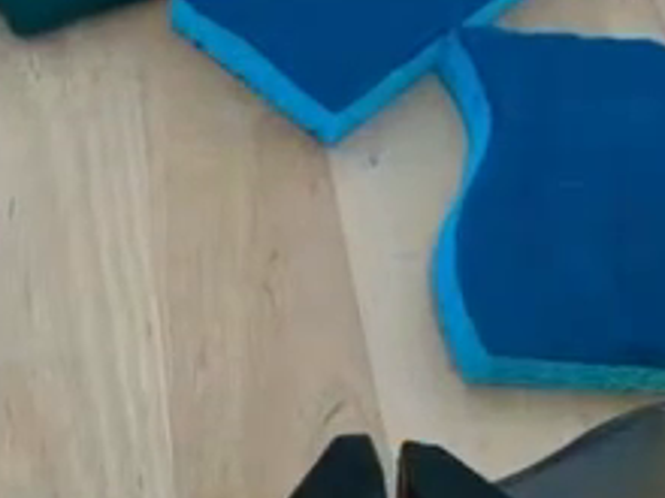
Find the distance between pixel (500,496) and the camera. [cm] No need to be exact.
roughly 9 cm
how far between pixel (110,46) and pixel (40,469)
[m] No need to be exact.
roughly 0.13 m
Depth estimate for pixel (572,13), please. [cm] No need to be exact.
roughly 31 cm
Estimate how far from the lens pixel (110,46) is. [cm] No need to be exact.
roughly 28 cm
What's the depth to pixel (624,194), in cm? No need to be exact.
roughly 25 cm
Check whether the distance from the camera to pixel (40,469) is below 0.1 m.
no
